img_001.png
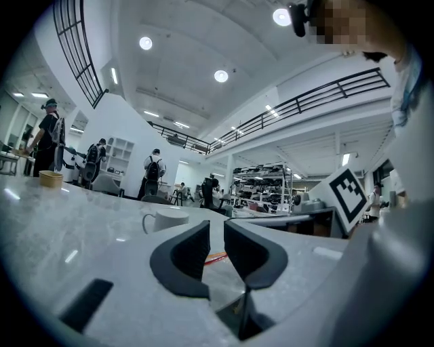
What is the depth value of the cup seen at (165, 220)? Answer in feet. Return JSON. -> {"estimate_ft": 0.6}
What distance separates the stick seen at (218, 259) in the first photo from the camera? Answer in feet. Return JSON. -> {"estimate_ft": 0.7}
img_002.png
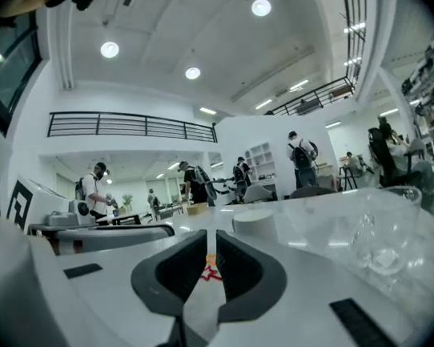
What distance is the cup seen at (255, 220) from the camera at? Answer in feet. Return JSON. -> {"estimate_ft": 0.7}
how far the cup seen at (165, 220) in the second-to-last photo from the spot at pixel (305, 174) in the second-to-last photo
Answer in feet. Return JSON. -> {"estimate_ft": 23.6}
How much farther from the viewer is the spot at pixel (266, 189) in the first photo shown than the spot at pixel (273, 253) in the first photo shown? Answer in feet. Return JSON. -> {"estimate_ft": 8.9}
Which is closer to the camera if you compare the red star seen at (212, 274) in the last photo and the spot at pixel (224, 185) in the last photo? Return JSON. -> {"estimate": "red star seen at (212, 274) in the last photo"}
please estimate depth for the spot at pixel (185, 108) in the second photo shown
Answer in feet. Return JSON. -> {"estimate_ft": 15.3}
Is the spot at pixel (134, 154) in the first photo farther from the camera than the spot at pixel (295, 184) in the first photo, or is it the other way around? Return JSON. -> {"estimate": "spot at pixel (295, 184) in the first photo"}
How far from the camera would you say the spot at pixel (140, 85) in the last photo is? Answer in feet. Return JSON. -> {"estimate_ft": 11.3}
